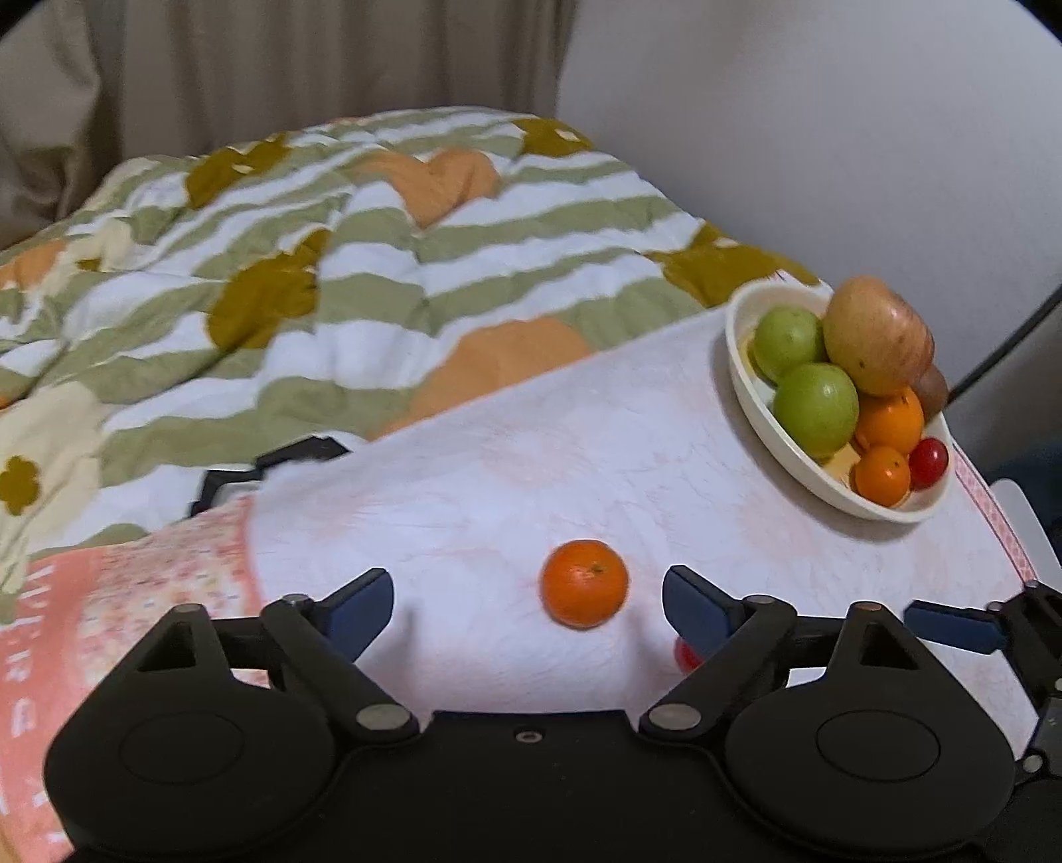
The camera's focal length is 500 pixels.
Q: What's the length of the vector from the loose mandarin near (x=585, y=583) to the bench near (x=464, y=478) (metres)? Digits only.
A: 0.080
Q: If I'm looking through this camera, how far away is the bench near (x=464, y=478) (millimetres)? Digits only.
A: 233
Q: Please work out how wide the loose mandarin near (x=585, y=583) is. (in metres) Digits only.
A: 0.036
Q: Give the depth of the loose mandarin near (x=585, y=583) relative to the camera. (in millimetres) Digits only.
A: 187
